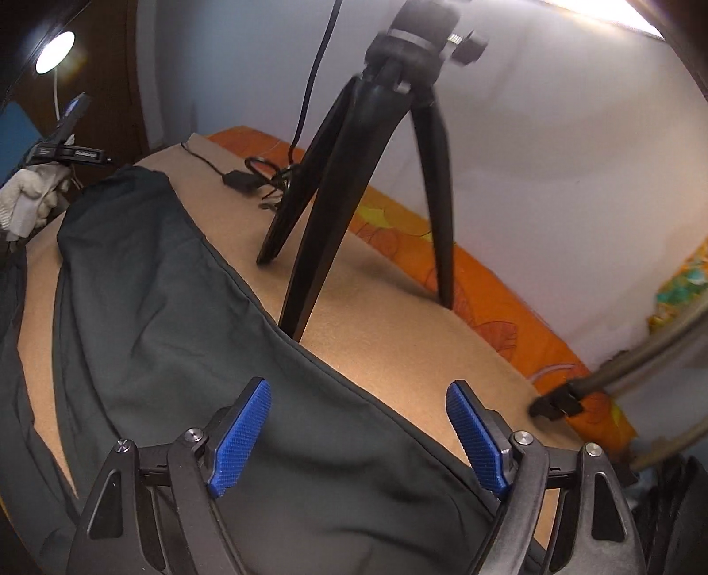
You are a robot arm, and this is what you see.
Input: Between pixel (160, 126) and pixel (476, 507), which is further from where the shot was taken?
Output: pixel (160, 126)
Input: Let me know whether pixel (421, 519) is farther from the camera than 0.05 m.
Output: yes
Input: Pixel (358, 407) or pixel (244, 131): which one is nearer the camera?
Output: pixel (358, 407)
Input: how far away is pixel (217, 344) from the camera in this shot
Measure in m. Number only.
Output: 0.158
